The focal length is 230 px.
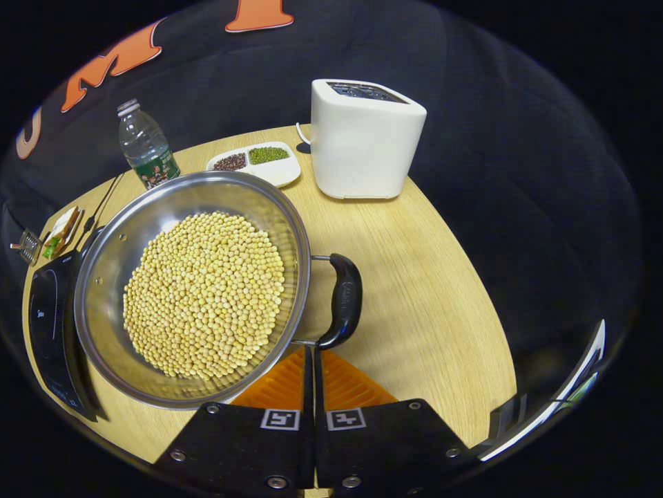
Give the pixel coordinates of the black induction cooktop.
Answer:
(47, 325)

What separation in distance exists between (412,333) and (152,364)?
0.266 meters

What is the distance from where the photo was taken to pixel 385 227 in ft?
0.882

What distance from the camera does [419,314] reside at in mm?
207

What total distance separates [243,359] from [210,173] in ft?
0.733

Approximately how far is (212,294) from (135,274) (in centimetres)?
12.3

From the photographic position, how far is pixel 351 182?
253mm

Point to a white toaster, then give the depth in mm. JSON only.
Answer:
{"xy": [364, 138], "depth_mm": 202}

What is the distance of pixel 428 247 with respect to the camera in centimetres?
25.6

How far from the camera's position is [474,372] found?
0.168 m

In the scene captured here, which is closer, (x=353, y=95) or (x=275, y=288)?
(x=275, y=288)

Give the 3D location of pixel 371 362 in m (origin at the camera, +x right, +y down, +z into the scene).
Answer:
(0.040, 0.118, 0.178)

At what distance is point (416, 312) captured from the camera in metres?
0.208

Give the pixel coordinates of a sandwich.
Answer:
[59,232]

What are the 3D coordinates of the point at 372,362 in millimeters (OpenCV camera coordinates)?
(41, 118, 178)

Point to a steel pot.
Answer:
[101, 277]

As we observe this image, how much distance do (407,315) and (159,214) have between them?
32.0cm

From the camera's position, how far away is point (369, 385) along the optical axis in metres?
0.087

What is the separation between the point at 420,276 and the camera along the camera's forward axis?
0.233 m

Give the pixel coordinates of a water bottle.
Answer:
(144,146)

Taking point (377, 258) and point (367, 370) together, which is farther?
point (377, 258)

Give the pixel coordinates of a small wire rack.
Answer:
(28, 245)
